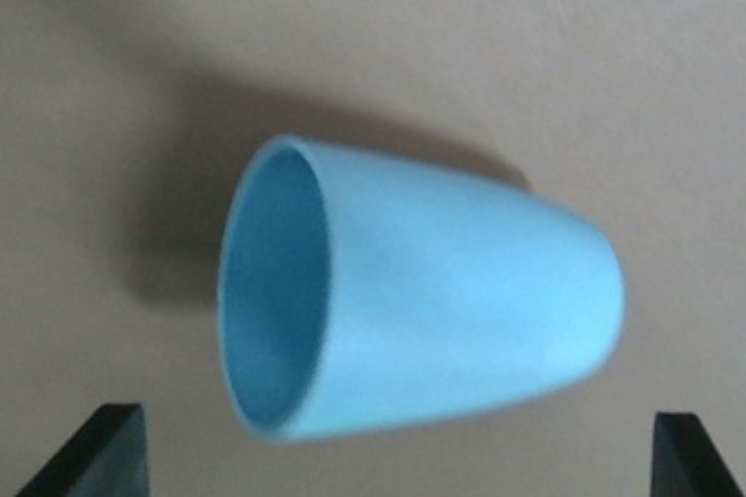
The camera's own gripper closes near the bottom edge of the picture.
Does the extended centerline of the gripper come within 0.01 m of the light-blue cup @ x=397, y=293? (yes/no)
no
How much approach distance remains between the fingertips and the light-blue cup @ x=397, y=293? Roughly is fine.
5 cm from the fingertips.
